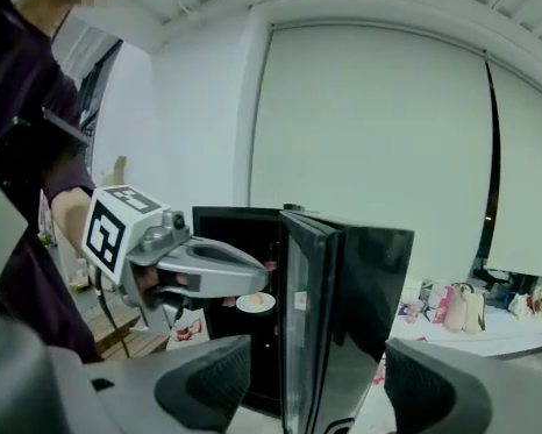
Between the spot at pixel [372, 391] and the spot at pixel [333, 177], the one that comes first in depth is the spot at pixel [372, 391].
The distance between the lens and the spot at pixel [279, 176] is 117.3 centimetres.
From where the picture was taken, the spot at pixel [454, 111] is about 71.7 centimetres away.
